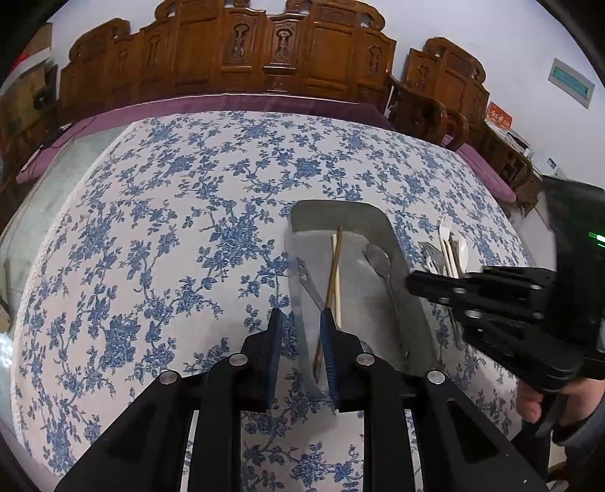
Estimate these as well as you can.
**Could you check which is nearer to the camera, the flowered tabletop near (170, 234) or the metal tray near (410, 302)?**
Going with the metal tray.

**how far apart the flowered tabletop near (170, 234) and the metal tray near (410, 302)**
Roughly 11.9 inches.

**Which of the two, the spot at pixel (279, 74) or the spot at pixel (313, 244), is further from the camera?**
It would be the spot at pixel (279, 74).

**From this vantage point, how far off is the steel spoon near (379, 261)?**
I'd say 11.3 inches.

